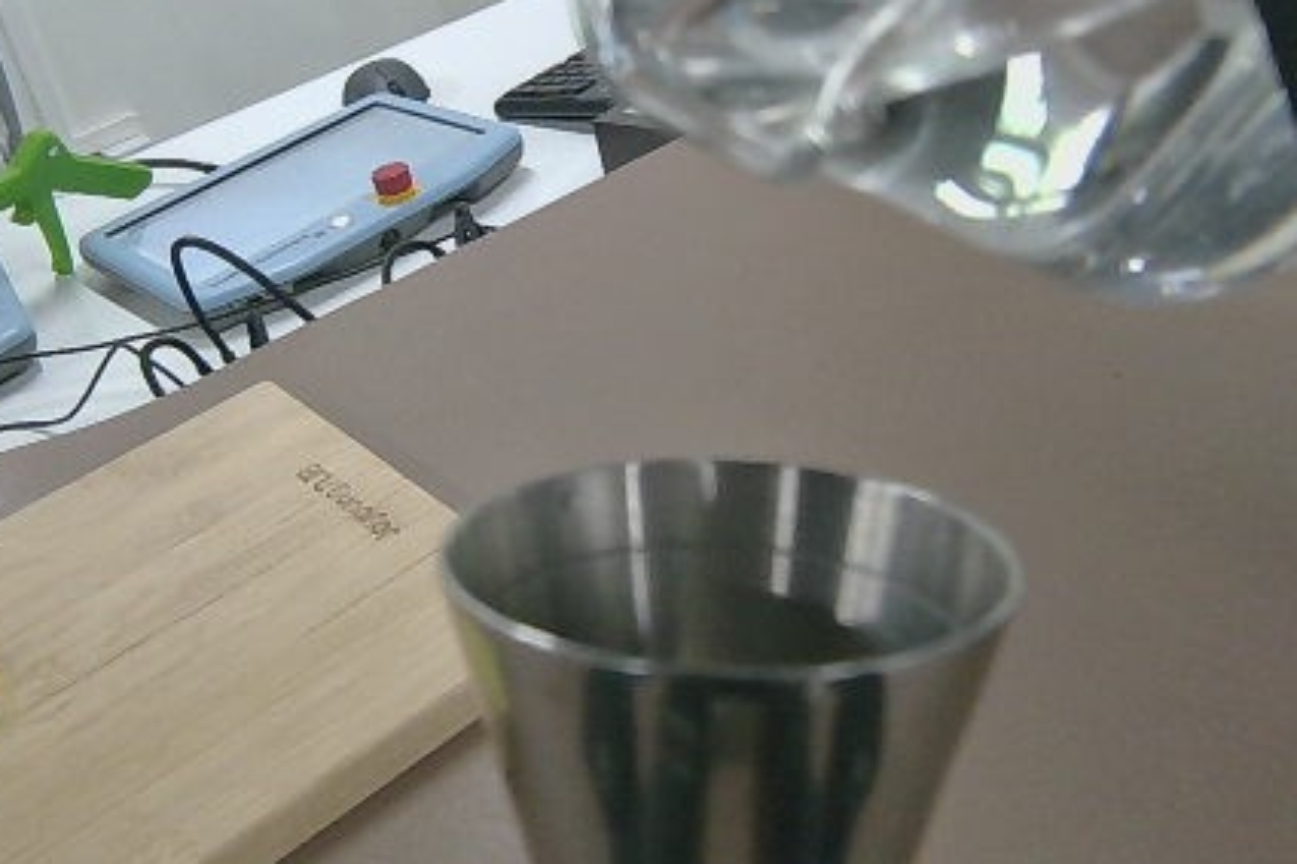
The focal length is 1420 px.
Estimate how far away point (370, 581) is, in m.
0.494
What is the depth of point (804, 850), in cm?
10.3
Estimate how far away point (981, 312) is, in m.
0.598
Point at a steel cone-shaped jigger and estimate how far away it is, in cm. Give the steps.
Position in the image: (688, 807)
Endpoints: (492, 737), (956, 737)
Size in pixels = 956 - 492 = 464 px
Actual size ≈ 3.5 cm
Distance = focal length · actual size / size in pixels = 1420 · 3.5 / 464 = 10.7 cm
